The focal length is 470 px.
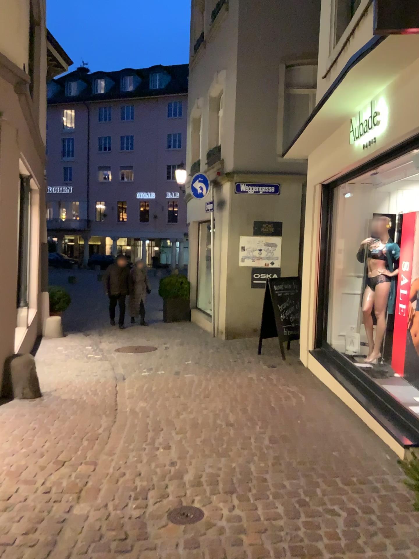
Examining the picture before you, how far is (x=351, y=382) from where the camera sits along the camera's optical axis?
16.4 feet

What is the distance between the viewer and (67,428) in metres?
3.94

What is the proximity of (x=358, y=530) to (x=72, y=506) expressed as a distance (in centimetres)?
157

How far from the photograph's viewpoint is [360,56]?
10.2 ft

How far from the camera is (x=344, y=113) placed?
4359mm

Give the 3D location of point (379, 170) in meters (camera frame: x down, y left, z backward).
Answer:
(-1.04, -1.74, -4.72)

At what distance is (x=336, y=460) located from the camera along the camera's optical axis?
3.29 meters

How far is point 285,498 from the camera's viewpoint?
2.75 m

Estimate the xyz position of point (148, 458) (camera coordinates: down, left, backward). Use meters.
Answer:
(1.34, 0.43, -3.36)

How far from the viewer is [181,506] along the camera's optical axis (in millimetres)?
2666

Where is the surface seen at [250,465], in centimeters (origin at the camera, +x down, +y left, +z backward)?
(133, -29, -323)

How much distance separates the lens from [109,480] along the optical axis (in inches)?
118

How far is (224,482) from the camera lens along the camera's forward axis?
296 cm

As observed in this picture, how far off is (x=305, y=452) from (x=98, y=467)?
4.93 ft
